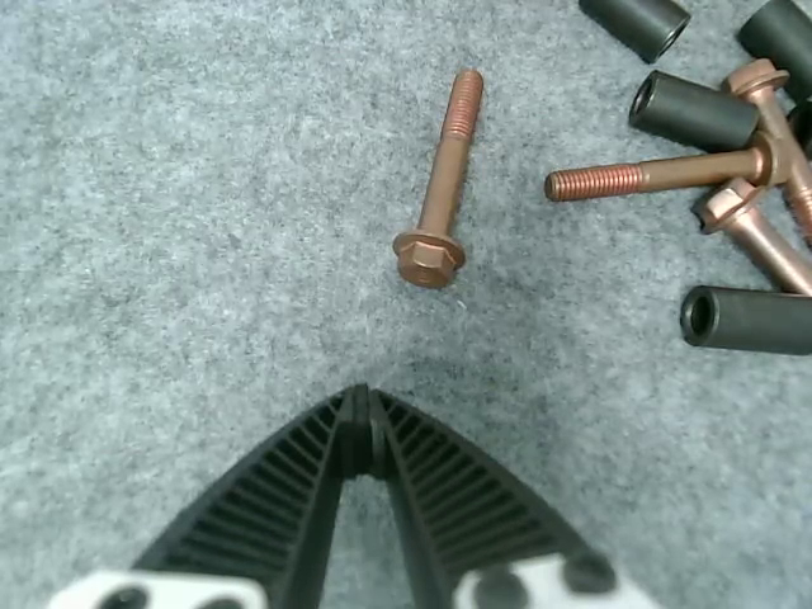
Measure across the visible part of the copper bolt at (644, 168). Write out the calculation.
Actual size ≈ 7.2 cm
Edges: (549, 176), (784, 157)
Size in the image = √((784 - 549)² + (176 - 157)²) = 236 px
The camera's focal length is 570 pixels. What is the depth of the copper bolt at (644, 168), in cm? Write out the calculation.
Depth = focal length × actual size / size in the image = 570 × 7.2 / 236 = 17.4 cm
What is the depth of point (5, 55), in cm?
17.9
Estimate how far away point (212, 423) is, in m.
0.152
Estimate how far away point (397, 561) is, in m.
0.146
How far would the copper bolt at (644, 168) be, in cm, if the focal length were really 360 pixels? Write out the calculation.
Depth = focal length × actual size / size in the image = 360 × 7.2 / 236 = 11.0 cm
